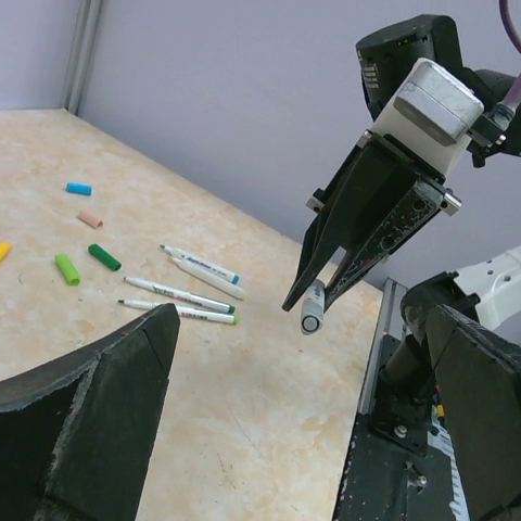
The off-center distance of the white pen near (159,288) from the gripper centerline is 16 cm to the left.
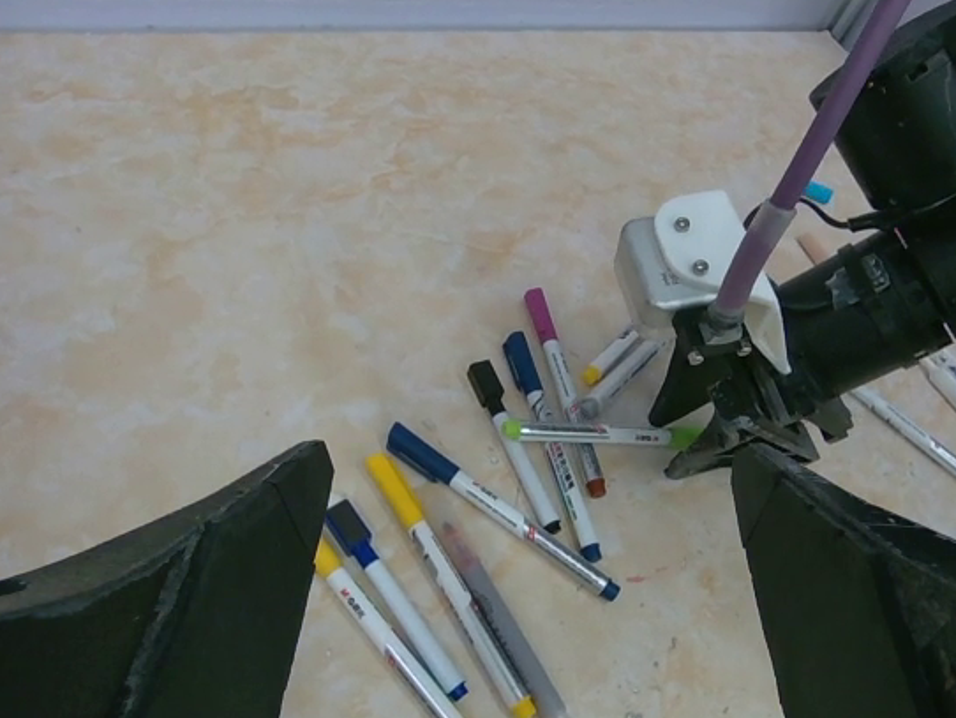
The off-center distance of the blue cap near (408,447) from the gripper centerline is 6 cm to the left.
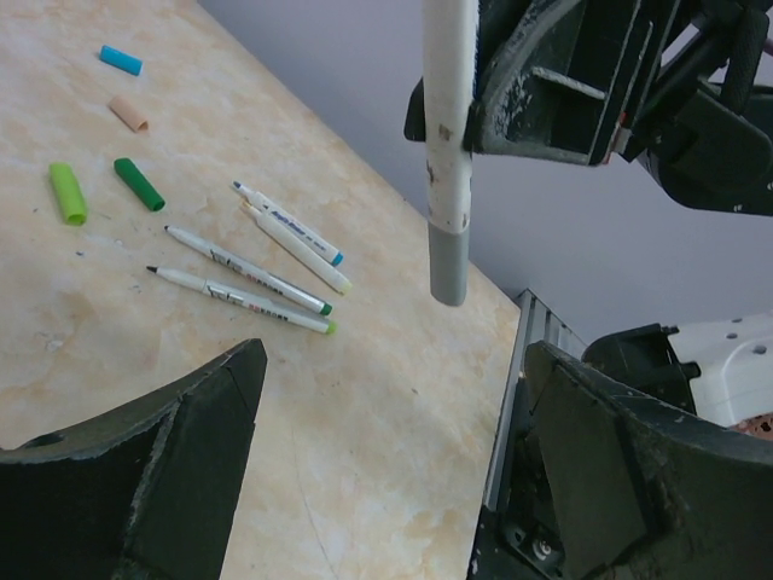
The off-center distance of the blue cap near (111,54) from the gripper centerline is 24 cm to the left.
